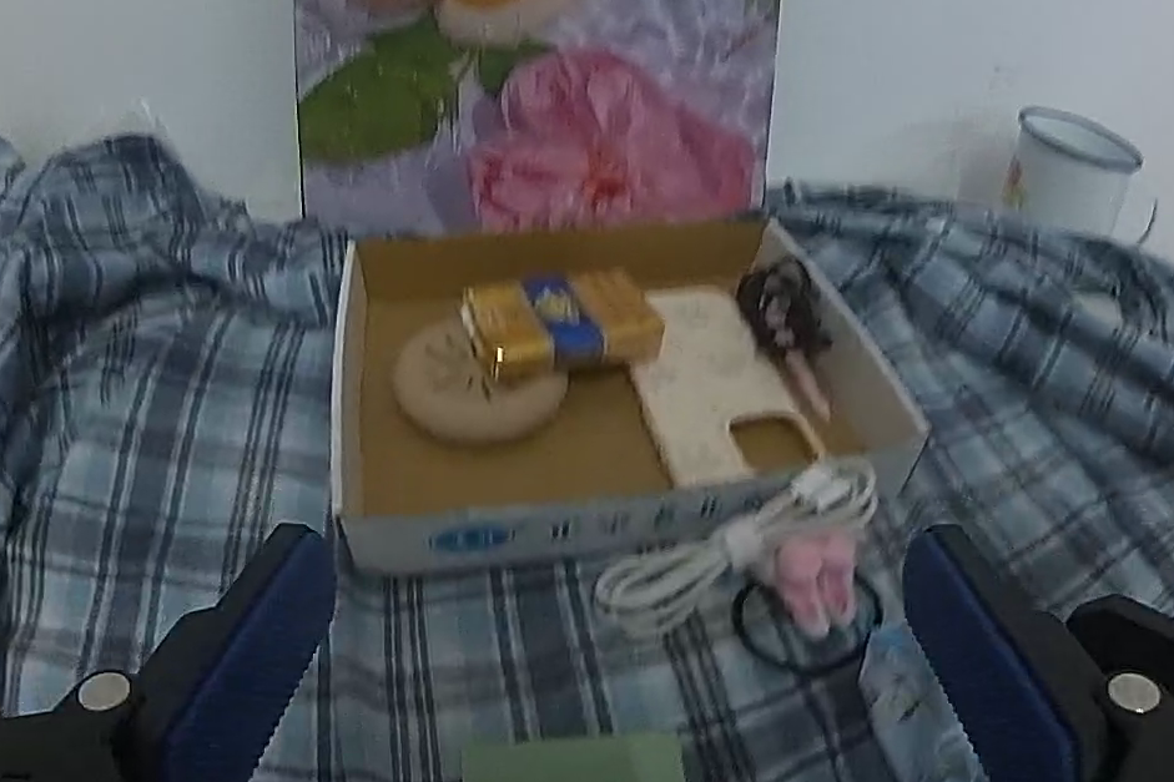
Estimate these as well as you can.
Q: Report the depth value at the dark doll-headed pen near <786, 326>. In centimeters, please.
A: That's 39.6 centimeters.
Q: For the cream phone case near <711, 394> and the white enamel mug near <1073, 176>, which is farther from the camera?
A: The white enamel mug.
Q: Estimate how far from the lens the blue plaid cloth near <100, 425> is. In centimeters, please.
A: I'd say 28.7 centimeters.
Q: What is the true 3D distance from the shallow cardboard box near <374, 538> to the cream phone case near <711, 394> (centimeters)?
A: Close to 16.8 centimeters.
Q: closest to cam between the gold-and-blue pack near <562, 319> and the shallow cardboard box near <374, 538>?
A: I'd say the shallow cardboard box.
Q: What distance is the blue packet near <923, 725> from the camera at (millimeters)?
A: I'd say 218 millimeters.
